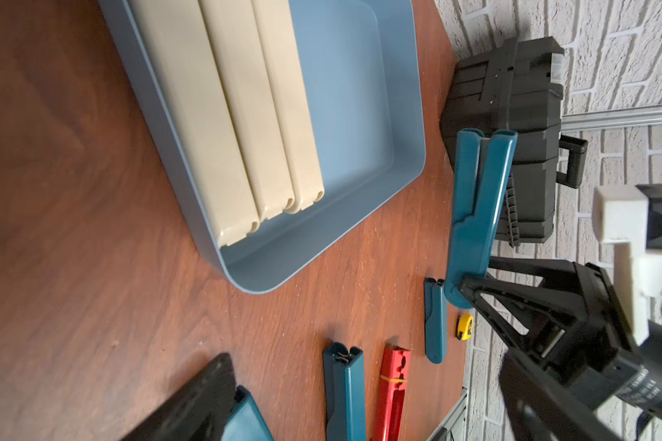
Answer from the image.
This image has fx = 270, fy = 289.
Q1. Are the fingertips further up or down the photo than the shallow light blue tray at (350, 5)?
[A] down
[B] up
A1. A

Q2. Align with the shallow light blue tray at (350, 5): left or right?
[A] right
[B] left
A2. B

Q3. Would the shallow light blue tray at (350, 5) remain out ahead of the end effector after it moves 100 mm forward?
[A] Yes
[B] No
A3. A

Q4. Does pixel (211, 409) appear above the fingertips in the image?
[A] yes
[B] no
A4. B

